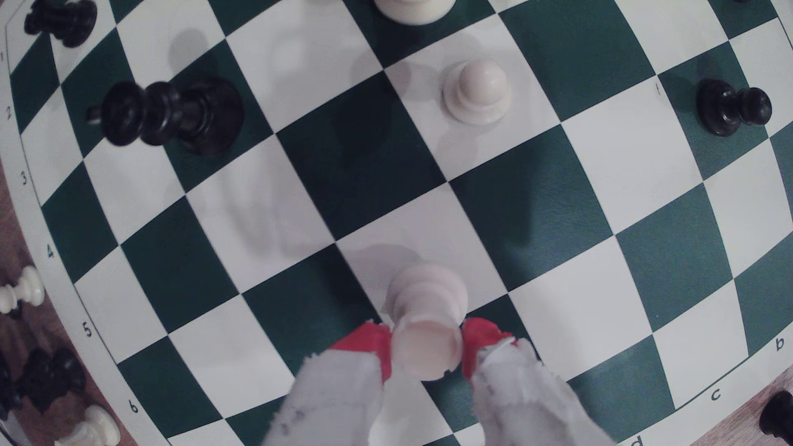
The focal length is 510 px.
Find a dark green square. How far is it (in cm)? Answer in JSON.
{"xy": [527, 197], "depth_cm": 14.2}
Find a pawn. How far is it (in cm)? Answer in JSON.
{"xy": [728, 107], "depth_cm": 12.1}
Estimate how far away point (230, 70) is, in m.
0.14
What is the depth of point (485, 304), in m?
0.15
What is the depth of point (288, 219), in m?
0.15
